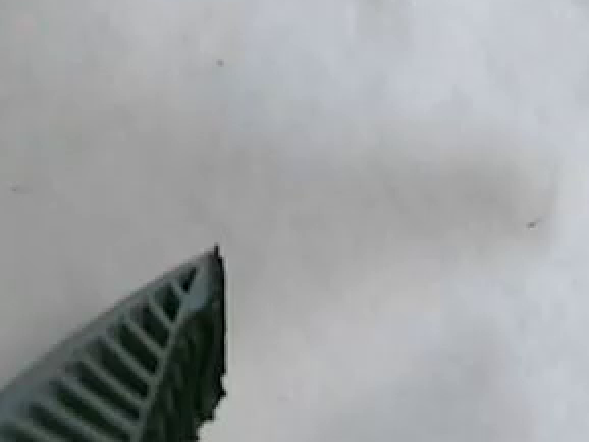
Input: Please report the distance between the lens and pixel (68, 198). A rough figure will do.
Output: The camera is separated from pixel (68, 198) by 0.15 m.
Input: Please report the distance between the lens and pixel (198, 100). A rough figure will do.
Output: The camera is separated from pixel (198, 100) by 0.14 m.
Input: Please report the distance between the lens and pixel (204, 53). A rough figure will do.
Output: The camera is separated from pixel (204, 53) by 0.14 m.
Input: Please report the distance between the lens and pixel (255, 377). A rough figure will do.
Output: The camera is separated from pixel (255, 377) by 0.15 m.
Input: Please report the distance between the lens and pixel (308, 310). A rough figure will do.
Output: The camera is separated from pixel (308, 310) by 0.14 m.
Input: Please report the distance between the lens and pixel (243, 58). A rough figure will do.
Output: The camera is separated from pixel (243, 58) by 0.14 m.
